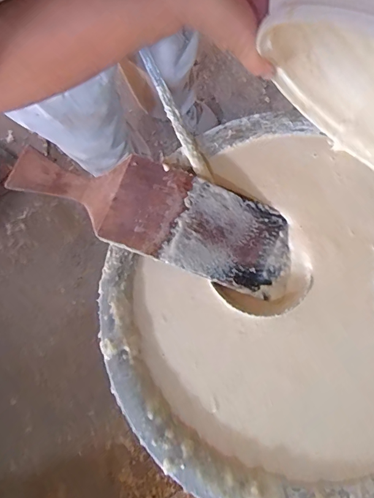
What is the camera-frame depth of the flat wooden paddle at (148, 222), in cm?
45.0
